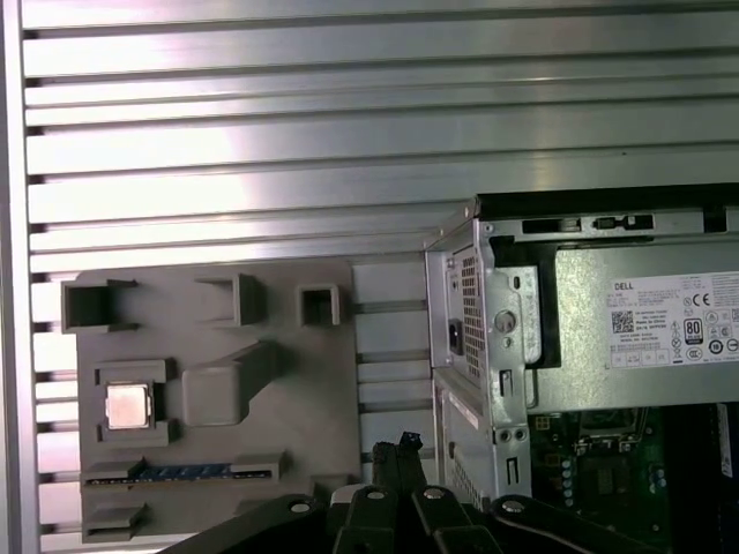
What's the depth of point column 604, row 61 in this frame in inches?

15.0

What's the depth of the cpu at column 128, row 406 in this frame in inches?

13.6

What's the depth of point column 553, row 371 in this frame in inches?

8.3

